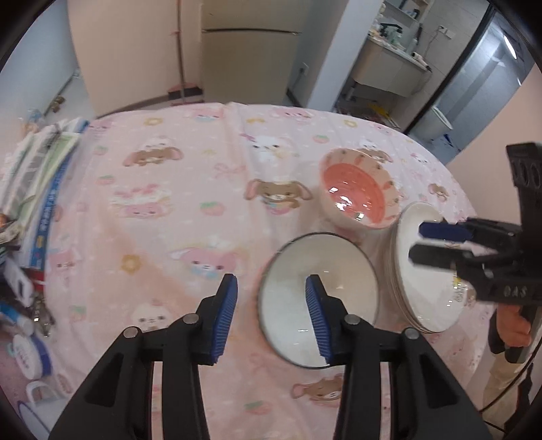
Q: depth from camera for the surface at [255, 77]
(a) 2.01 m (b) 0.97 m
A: b
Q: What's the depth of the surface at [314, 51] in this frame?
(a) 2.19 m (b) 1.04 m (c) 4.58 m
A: b
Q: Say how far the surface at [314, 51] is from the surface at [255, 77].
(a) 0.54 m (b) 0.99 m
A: a
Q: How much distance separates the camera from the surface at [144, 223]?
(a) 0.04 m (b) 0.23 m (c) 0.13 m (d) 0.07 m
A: b
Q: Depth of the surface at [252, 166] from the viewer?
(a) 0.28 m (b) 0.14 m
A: a
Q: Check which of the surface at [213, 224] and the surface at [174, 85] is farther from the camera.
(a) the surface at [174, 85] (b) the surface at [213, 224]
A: a
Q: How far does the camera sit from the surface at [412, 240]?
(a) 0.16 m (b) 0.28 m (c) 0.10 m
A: b
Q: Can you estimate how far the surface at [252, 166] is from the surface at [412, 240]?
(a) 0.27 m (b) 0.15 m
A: a
